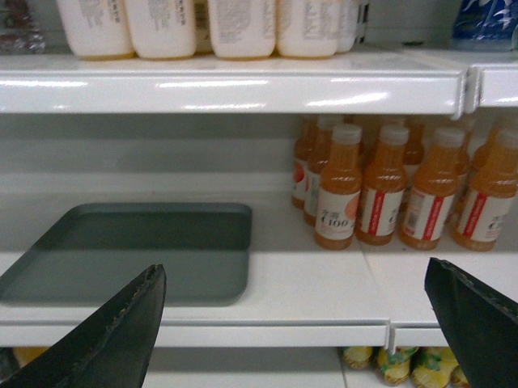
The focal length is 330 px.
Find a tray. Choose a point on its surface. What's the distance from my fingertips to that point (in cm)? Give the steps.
Where the fingertips would meet: at (294, 274), depth ≈ 10.1 cm
Tray: at (154, 255), depth ≈ 51.4 cm
Ahead = object depth - fingertip depth = 51.4 - 10.1 = 41.3 cm
Right of the fingertips ≈ -18.5 cm
Down from the fingertips ≈ 6.3 cm
Distance = √(ahead² + right² + down²) = √(41.3² + (-18.5)² + 6.3²) = 45.7 cm
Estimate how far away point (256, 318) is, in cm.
40.7
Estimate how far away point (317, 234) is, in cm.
53.0
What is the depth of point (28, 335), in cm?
40.7
